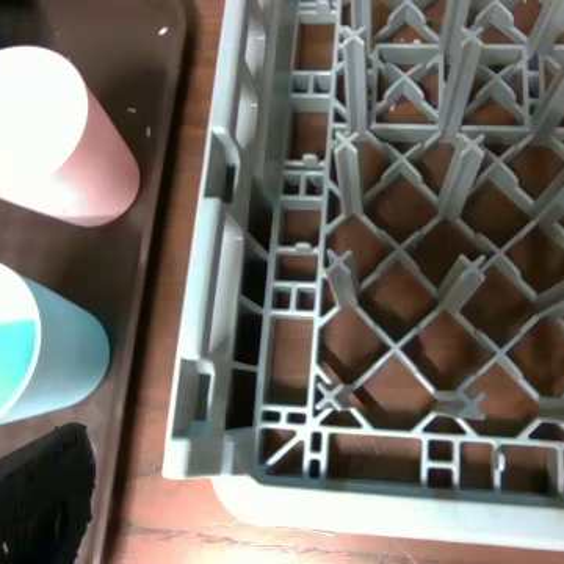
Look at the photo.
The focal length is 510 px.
Compute the distance from the fingertips to the white-pink cup. Give it in cm. Just the number. Answer: 25.1
